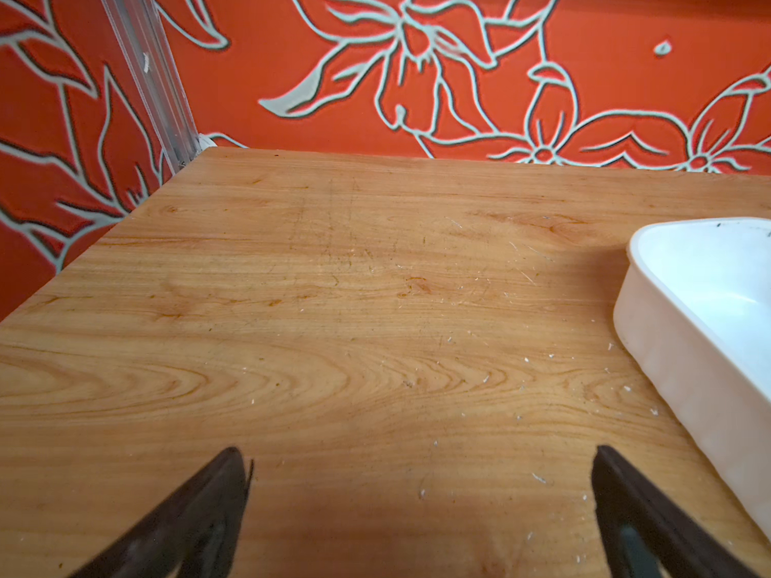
the white plastic tray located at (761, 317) offset from gripper (L/R): right by 27 cm
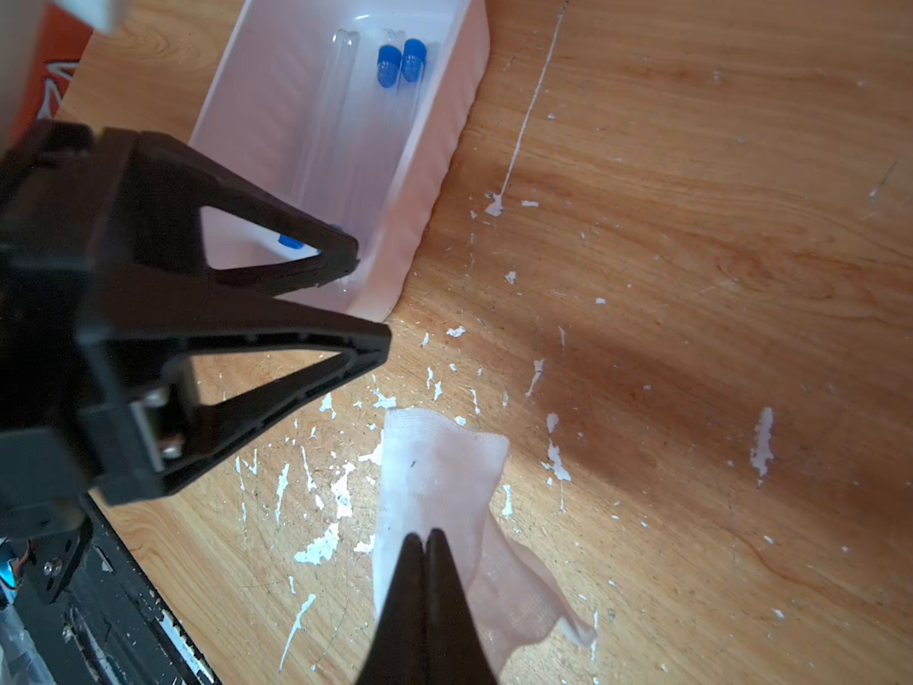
the white tray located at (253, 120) offset from gripper (L/R): left by 13 cm
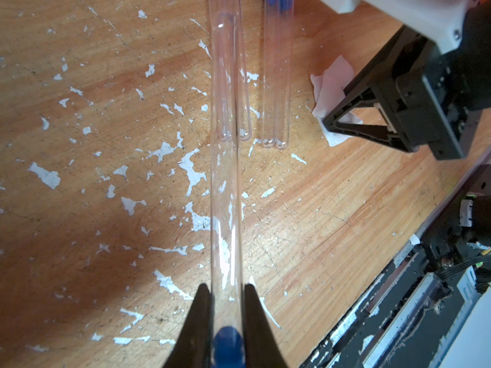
the test tube located at (279, 18) offset from gripper (L/R): right by 5 cm
